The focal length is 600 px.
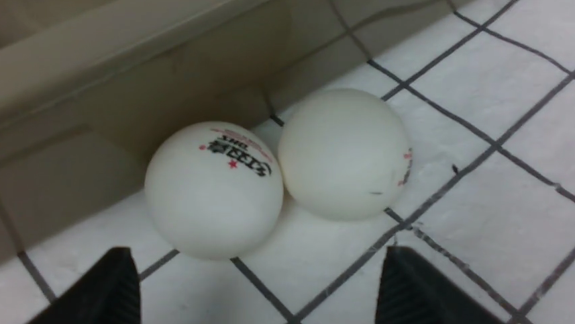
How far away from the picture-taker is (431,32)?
0.25 m

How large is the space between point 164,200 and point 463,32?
155 millimetres

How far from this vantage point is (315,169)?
175mm

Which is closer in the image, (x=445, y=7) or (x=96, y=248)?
(x=96, y=248)

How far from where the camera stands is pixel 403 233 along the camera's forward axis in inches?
7.59

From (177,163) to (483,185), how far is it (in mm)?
105

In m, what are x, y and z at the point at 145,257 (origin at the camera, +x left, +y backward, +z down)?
(0.043, -0.182, 0.029)

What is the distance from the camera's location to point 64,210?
165 millimetres

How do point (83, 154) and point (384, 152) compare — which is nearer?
point (83, 154)

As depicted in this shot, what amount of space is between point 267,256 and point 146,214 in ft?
0.13

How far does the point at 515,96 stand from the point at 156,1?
0.16 meters

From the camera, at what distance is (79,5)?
252mm

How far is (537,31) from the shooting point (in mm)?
256

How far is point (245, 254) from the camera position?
7.28 inches

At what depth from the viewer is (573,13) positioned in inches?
10.43

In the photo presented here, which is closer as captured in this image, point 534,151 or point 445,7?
point 534,151

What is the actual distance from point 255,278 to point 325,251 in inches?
0.92

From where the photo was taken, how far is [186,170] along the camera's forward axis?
15.8 centimetres

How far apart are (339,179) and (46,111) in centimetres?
8.3

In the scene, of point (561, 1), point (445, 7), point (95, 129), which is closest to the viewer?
point (95, 129)

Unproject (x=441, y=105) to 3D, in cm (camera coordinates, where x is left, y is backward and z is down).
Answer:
(-5.7, -22.8, -2.1)

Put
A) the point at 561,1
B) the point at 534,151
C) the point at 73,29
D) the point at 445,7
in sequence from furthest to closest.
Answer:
the point at 561,1 → the point at 445,7 → the point at 534,151 → the point at 73,29

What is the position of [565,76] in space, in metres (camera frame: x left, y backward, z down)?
(-0.106, -0.241, -0.033)
